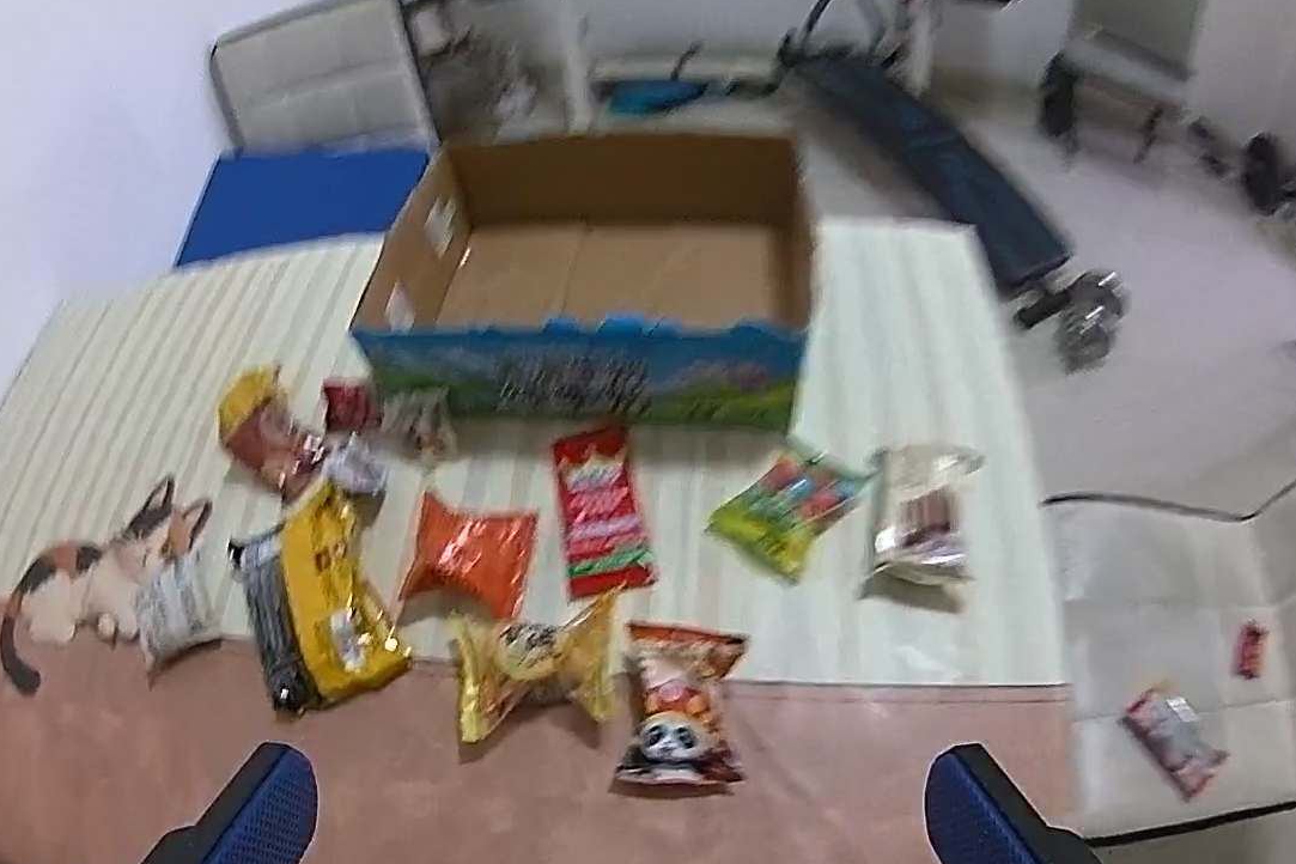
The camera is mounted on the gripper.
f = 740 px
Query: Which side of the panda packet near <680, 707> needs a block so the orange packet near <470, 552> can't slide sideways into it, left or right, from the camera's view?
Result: left
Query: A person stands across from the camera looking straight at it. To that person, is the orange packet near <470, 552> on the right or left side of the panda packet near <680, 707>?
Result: right
